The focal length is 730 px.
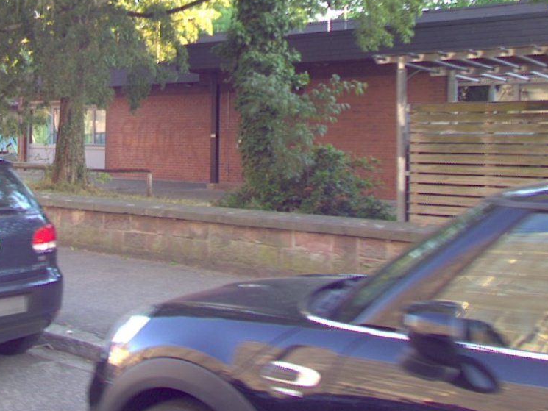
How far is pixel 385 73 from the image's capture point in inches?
715

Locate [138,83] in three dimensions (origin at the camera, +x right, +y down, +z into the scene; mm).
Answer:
(-3579, -3174, 19458)

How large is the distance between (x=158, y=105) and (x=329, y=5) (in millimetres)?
9366

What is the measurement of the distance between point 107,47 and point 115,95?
0.90m

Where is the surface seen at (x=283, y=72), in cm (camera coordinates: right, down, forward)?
(16, -209, 1212)

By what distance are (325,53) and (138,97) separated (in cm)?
526

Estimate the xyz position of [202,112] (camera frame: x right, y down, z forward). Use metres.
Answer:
(-2.29, -2.93, 24.00)

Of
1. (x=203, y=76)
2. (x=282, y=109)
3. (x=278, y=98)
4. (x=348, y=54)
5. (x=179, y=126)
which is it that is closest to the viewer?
(x=278, y=98)

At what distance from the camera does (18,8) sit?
45.3ft

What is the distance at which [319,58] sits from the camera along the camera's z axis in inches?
700

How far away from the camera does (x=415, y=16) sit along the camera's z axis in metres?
13.4

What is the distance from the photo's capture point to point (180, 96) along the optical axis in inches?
960

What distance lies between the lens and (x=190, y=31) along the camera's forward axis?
20.8 m

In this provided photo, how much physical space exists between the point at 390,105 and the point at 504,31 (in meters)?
3.00

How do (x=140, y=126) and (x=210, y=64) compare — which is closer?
(x=210, y=64)

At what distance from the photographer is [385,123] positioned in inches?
713

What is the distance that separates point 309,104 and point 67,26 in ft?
12.5

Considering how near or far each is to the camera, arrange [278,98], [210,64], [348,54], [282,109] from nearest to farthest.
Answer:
[278,98] → [282,109] → [348,54] → [210,64]

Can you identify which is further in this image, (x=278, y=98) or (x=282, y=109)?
(x=282, y=109)

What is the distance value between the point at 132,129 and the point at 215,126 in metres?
3.42

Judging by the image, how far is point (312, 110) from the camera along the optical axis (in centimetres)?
1114

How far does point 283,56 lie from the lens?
12.0 meters
